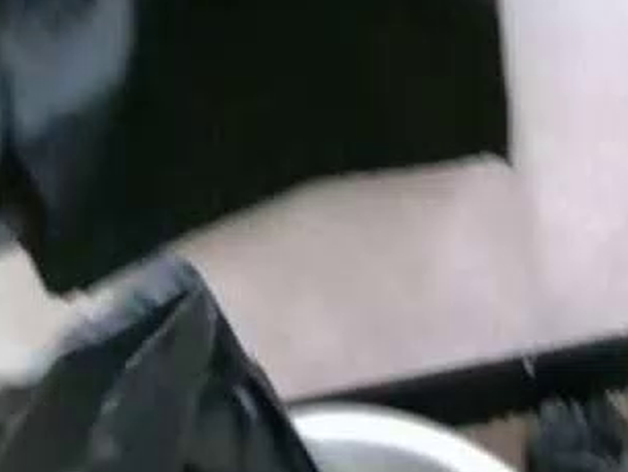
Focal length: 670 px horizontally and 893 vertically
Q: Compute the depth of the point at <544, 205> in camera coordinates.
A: Approximately 47.5 centimetres
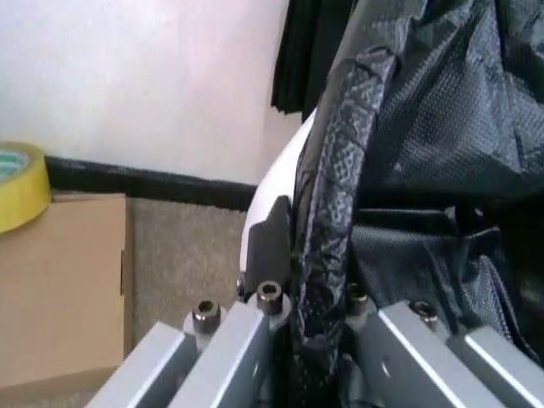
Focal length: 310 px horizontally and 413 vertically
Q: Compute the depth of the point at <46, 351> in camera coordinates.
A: Approximately 34.1 centimetres
